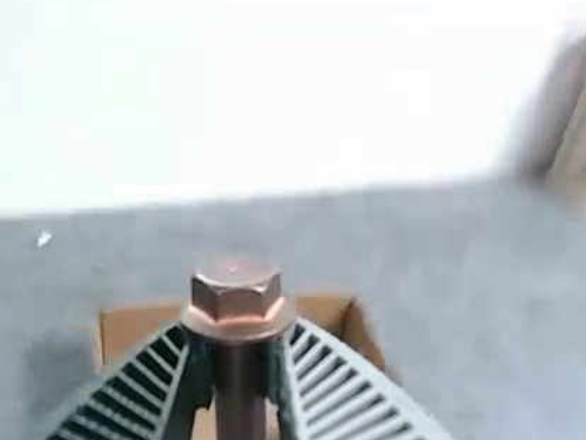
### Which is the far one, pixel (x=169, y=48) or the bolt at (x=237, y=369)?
pixel (x=169, y=48)

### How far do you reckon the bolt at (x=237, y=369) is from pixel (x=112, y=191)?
0.401 m

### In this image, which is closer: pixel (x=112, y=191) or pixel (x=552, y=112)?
pixel (x=112, y=191)

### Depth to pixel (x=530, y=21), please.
0.568 m

